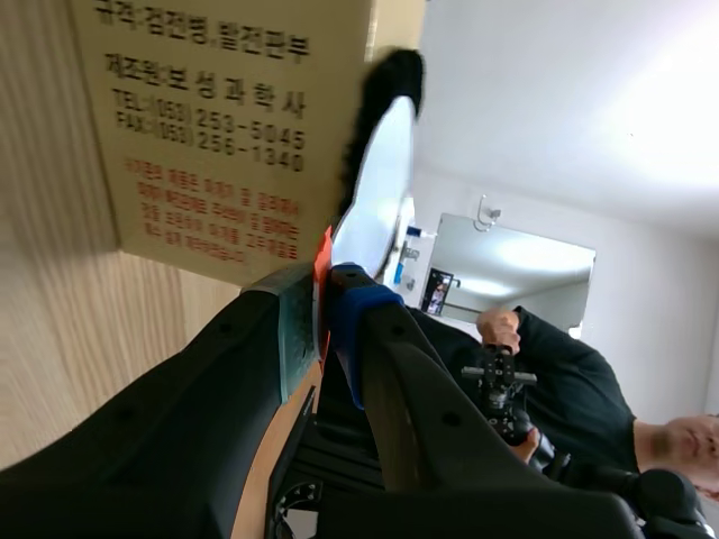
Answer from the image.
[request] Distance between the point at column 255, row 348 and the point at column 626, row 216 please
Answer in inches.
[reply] Somewhere around 105.5 in.
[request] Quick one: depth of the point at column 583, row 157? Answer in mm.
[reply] The camera is 1934 mm from the point at column 583, row 157.
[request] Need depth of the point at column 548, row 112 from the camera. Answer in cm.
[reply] Somewhere near 169.7 cm.
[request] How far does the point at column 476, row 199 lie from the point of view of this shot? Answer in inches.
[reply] 101.9 in.
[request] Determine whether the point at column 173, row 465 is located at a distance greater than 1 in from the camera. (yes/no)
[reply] Yes.
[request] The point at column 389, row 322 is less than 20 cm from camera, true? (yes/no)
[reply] Yes.
